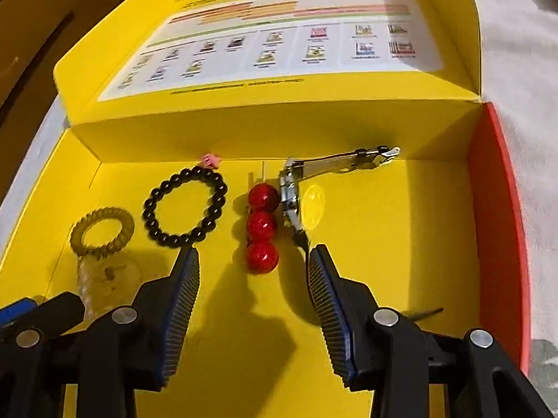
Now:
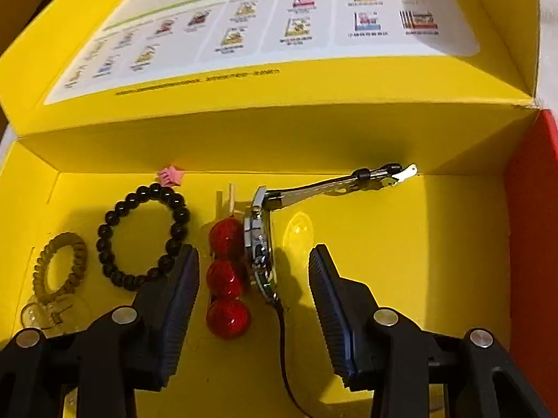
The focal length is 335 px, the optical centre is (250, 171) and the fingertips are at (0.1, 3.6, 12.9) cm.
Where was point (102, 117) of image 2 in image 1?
[157, 109]
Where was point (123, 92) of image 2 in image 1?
[178, 92]
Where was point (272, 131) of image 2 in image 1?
[297, 121]
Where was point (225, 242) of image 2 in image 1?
[260, 199]
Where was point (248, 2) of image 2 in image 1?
[276, 32]
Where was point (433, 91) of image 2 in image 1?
[409, 92]
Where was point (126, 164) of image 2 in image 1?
[167, 153]
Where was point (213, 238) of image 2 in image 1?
[251, 197]
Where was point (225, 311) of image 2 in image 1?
[259, 250]
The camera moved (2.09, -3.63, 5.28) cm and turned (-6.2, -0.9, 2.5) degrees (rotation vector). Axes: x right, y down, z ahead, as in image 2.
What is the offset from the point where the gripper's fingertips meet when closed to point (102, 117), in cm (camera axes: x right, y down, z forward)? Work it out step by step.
Match in image 1: (157, 109)
Lens distortion: too large to triangulate
Depth by eye ~ 17.4 cm
Right of the camera ~ -8.4 cm
Down from the camera ~ -3.1 cm
Offset = (right, down, depth) - fingertips = (-8.4, -3.1, 17.4) - (0.1, 3.6, 12.9) = (-8.5, -6.7, 4.5) cm
Between the fingers? no
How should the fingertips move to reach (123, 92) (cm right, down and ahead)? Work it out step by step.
Match in image 1: (178, 92)
Lens distortion: too large to triangulate
Depth by eye ~ 18.0 cm
Right of the camera ~ -7.3 cm
Down from the camera ~ -4.6 cm
Offset = (right, down, depth) - fingertips = (-7.3, -4.6, 18.0) - (0.1, 3.6, 12.9) = (-7.4, -8.2, 5.1) cm
Between the fingers? no
